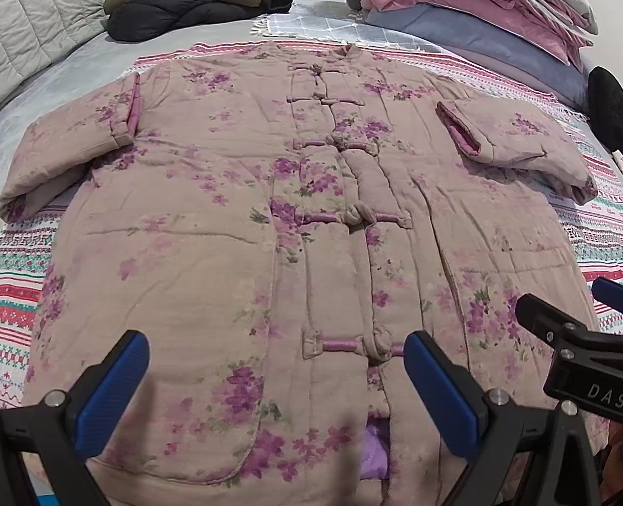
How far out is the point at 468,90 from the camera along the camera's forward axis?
15.43 inches

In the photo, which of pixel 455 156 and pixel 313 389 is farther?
pixel 455 156

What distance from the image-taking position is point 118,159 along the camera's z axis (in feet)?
0.81

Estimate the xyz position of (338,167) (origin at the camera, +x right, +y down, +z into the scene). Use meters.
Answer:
(0.025, -0.078, 0.271)

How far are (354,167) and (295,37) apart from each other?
1.554ft

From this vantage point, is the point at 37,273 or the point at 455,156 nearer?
the point at 37,273

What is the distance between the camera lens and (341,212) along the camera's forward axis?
243 mm

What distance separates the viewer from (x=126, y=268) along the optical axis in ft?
0.55

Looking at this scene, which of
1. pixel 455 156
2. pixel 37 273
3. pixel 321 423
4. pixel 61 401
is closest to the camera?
pixel 61 401

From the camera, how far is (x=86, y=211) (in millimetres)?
206

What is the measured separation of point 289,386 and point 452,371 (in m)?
0.09

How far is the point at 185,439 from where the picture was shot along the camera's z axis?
11.0 cm

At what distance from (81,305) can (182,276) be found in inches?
2.90

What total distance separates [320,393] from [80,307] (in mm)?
158

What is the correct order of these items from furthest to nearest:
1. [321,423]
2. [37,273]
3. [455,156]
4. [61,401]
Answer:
[455,156]
[37,273]
[321,423]
[61,401]

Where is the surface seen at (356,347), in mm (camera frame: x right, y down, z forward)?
(29, 58, 178)

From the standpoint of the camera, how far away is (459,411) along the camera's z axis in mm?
70

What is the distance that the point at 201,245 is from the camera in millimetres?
183

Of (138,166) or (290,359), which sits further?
(138,166)

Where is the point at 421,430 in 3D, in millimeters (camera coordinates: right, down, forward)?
(73, 110, 158)

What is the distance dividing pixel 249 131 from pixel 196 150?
76 millimetres

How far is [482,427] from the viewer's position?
6.1cm

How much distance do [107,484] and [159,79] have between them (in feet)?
1.56
